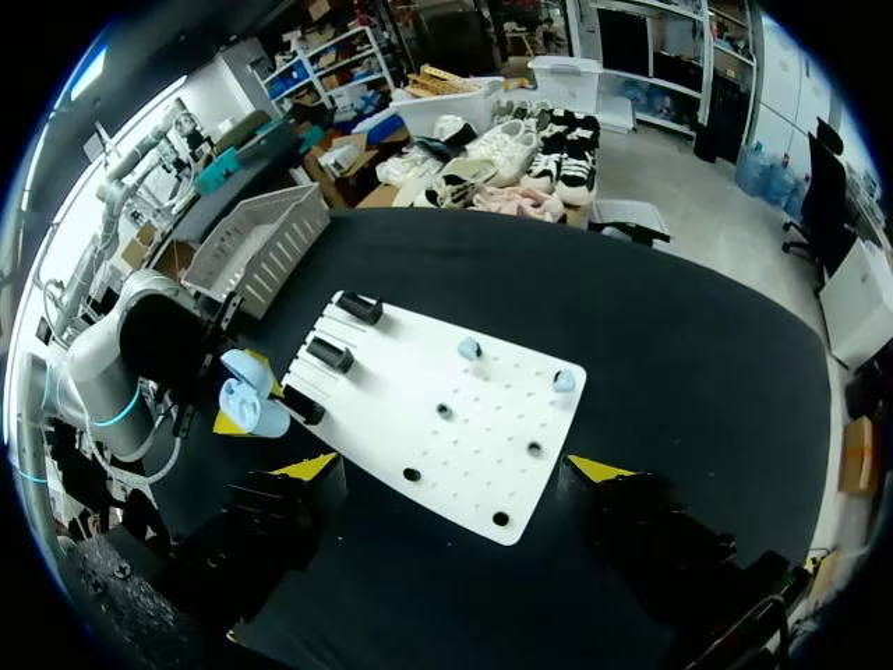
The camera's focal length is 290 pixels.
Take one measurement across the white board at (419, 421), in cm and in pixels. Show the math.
Physical span ≈ 15.8 cm
Opposite edges: (390, 486), (461, 328)
Apparent span = √((461 - 390)² + (486 - 328)²) = 173 px
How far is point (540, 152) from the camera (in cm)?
69.4
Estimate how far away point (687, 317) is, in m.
0.23
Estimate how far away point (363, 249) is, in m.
0.39
